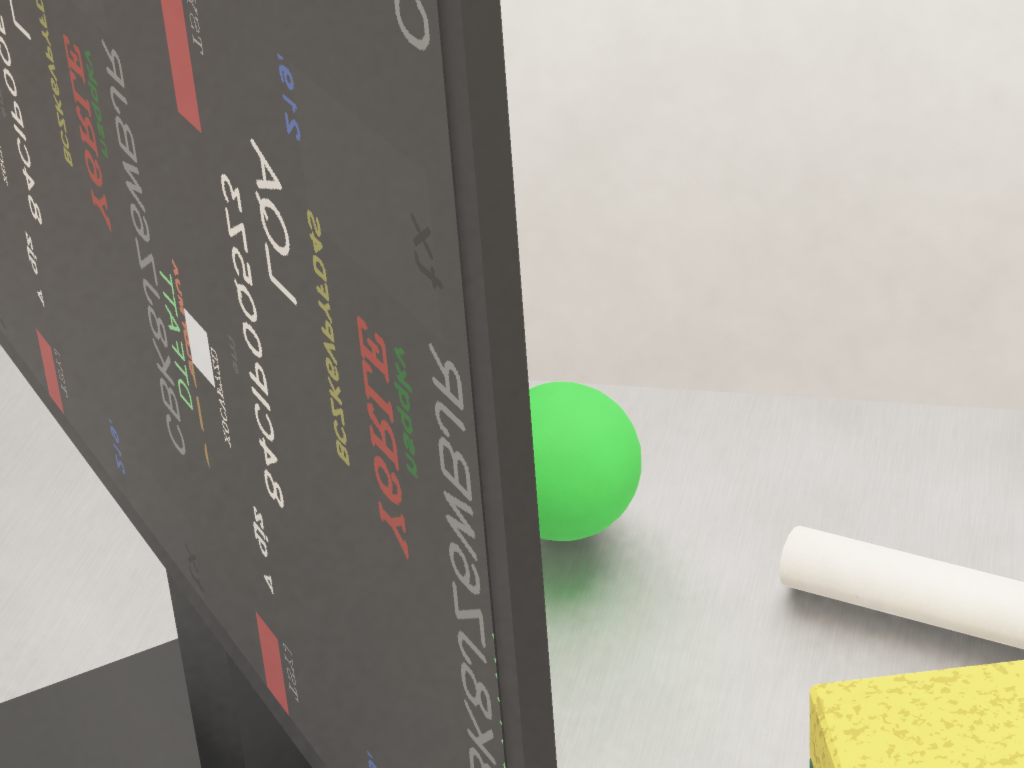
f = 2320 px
Input: Along the viewing direction, how far away is the ball located at <581, 459>, in cm?
Output: 93.9 cm.
Input: does point <846, 558> sit closer to the lens than point <149, 83> does
Output: Nope.
Input: Compare point <26, 89> with point <353, 235>: which one is closer to the camera?
Output: Point <353, 235>.
Input: Is point <857, 704> in front of point <168, 358>, as seen from the camera?
Output: Nope.
Input: depth of point <836, 761>
Report lengths in cm.
Output: 79.3 cm.
Input: How far do you reckon the ball located at <581, 459> is from point <353, 235>, in cm?
Output: 44.4 cm.
Input: How far is point <836, 761> from point <846, 558>, in cm?
Output: 13.9 cm.
